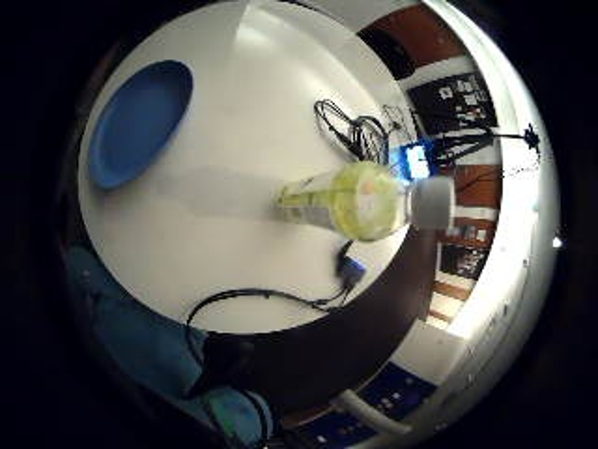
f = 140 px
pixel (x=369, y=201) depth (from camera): 87 millimeters
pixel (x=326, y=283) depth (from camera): 295 millimeters
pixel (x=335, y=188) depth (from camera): 106 millimeters
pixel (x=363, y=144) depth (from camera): 307 millimeters
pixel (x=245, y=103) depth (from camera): 183 millimeters
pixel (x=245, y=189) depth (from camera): 202 millimeters
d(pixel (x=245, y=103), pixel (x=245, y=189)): 148 millimeters
